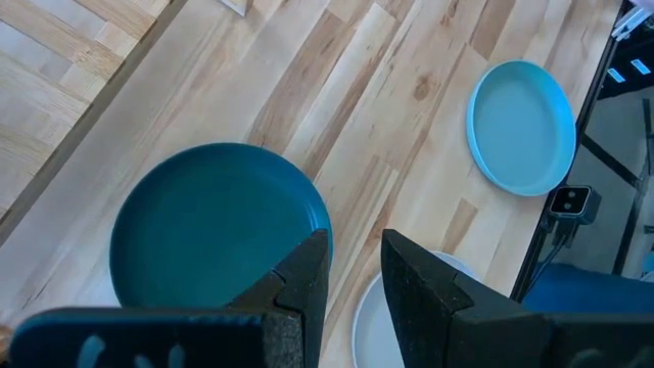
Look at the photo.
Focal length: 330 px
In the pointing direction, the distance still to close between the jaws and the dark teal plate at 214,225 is 20 cm.
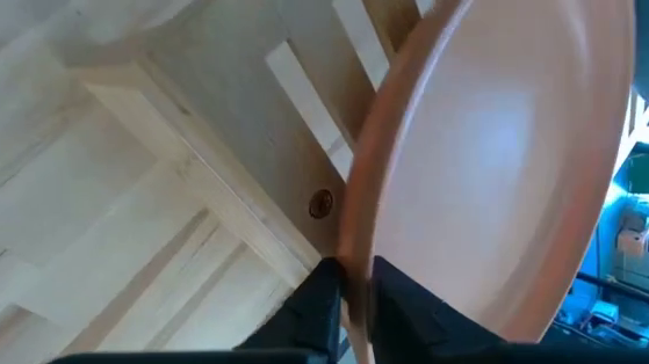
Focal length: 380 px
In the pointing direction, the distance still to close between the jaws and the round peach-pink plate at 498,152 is 6 cm.
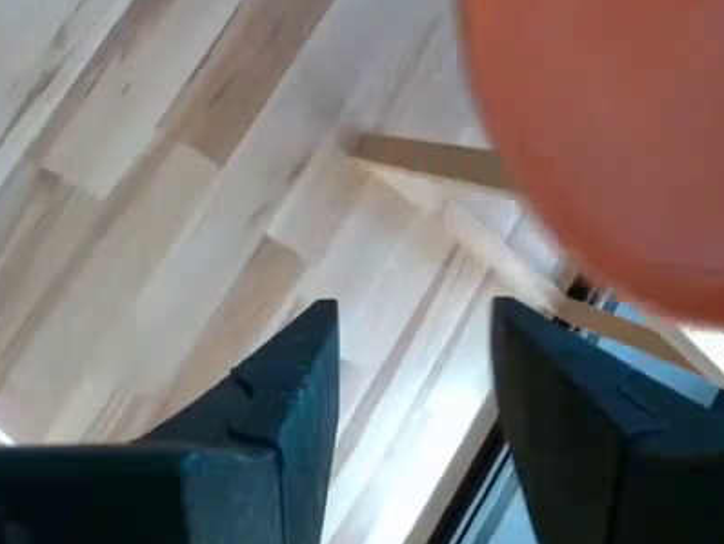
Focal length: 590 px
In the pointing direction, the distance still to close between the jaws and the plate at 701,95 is 9 cm.
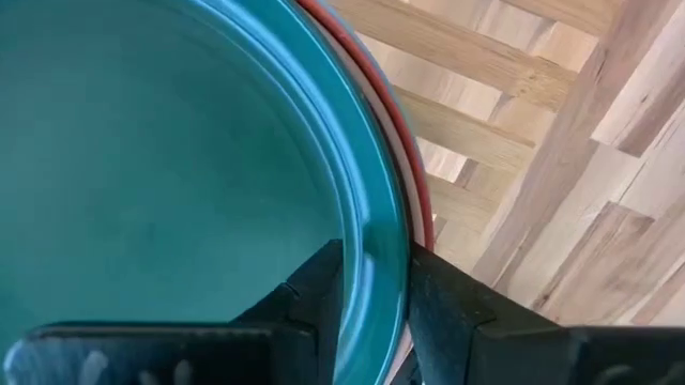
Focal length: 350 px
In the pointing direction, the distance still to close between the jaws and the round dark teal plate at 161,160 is 2 cm.
